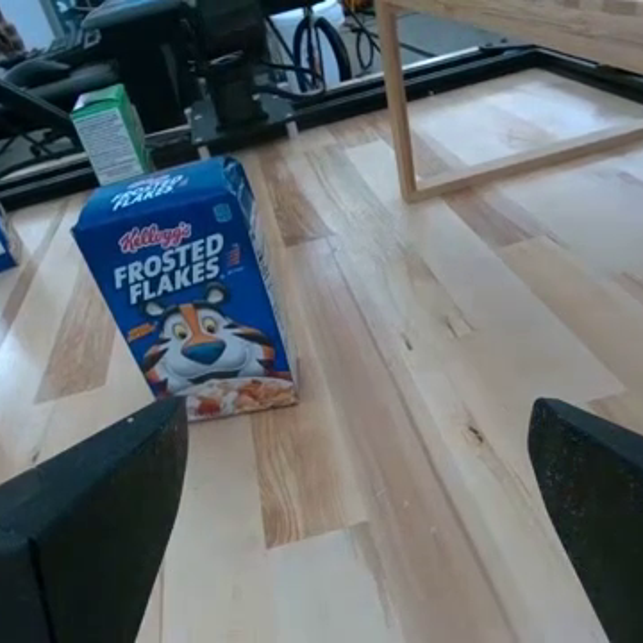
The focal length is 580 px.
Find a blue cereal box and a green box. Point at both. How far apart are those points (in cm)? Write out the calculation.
Blue cereal box: at (168, 238), depth ≈ 25.3 cm
Green box: at (106, 116), depth ≈ 47.6 cm
Gap across the image ≈ 17.0 cm
Depth gap = 47.6 - 25.3 = 22.3 cm
Straight-line distance = √(gap across the image² + depth gap²) = √(17.0² + 22.3²) = 28.0 cm
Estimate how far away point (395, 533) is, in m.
0.23
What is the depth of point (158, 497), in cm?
9.1
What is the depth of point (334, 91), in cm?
71.9
